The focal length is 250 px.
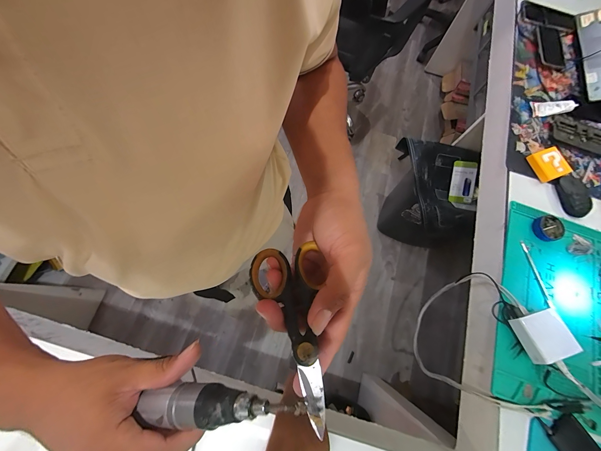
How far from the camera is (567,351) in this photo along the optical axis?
471 millimetres

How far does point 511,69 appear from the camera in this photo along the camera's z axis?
759 millimetres

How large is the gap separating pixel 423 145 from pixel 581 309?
68.1cm

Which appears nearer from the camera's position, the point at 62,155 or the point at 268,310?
the point at 62,155

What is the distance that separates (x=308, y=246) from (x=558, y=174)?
0.763 metres

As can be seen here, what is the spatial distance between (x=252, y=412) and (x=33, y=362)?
0.642 ft

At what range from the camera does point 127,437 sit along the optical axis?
0.617 ft

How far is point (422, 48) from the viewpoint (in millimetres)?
1671

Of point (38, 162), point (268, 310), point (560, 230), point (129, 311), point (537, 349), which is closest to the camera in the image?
point (38, 162)

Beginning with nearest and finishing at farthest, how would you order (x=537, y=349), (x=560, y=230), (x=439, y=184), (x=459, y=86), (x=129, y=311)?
(x=537, y=349)
(x=560, y=230)
(x=439, y=184)
(x=129, y=311)
(x=459, y=86)

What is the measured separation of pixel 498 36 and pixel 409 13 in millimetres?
315

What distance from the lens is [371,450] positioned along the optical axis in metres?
0.773

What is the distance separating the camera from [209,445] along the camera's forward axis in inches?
17.75

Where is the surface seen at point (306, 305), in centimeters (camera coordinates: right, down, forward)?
(0.5, 6.6, 20.9)

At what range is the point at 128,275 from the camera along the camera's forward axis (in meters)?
0.265

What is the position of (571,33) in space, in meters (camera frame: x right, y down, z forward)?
(0.819, -0.582, 0.767)

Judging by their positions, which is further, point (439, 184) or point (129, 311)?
point (129, 311)

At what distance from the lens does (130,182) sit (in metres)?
0.168

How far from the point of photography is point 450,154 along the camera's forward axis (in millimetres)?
998

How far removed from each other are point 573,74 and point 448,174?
1.358ft

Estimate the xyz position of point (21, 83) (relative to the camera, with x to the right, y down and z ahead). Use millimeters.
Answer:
(-122, -62, 111)

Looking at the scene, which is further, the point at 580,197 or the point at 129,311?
the point at 129,311

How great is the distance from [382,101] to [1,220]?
72.01 inches
